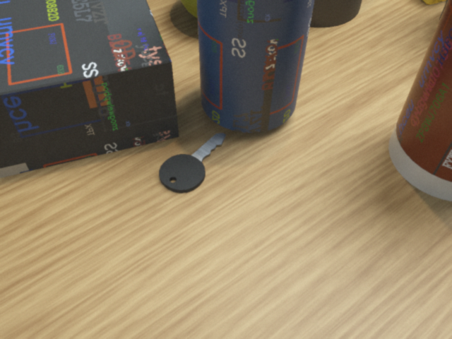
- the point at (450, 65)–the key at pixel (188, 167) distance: 5.6 inches
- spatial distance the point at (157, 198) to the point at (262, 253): 2.6 inches
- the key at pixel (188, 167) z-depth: 10.2 inches
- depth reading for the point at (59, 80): 8.8 inches
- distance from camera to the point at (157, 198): 9.8 inches
